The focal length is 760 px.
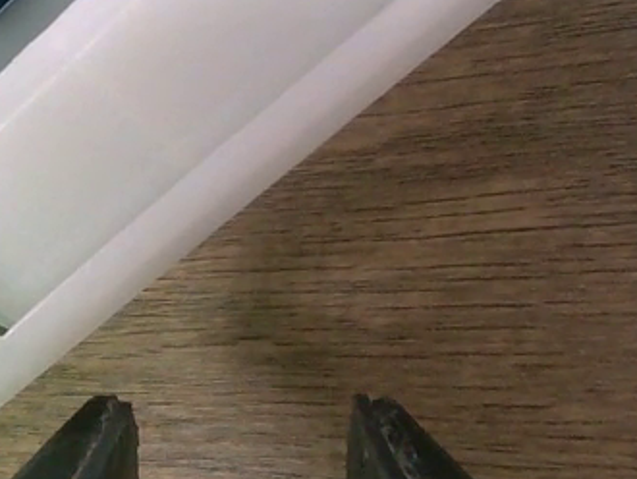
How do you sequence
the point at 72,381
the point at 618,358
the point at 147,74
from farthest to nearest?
the point at 72,381 → the point at 618,358 → the point at 147,74

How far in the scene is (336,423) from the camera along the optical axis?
0.363 ft

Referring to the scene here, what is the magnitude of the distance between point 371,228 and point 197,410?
0.039m

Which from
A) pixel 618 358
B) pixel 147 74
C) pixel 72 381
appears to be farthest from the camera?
pixel 72 381

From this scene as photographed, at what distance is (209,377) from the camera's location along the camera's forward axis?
116mm

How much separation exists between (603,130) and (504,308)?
0.026 meters

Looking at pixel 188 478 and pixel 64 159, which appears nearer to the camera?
pixel 64 159

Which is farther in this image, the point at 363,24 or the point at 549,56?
the point at 549,56

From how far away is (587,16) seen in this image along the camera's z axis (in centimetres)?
10.1

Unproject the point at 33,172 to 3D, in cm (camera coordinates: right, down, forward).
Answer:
(-2.6, -0.6, 6.7)

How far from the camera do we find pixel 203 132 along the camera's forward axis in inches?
2.67

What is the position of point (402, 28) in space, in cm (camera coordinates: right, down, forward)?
(0.7, -1.9, 6.6)

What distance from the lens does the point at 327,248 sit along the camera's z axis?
0.111 meters

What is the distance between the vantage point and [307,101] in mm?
68

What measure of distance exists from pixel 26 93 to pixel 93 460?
0.037m

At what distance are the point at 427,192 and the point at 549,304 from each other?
0.070 ft

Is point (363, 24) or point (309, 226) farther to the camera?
point (309, 226)

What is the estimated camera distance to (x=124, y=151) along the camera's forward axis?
0.222 ft

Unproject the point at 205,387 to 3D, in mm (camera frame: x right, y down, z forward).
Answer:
(-17, 22, 116)

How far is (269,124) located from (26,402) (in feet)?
0.268

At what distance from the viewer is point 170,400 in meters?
0.118

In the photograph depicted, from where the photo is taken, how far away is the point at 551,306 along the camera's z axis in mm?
103
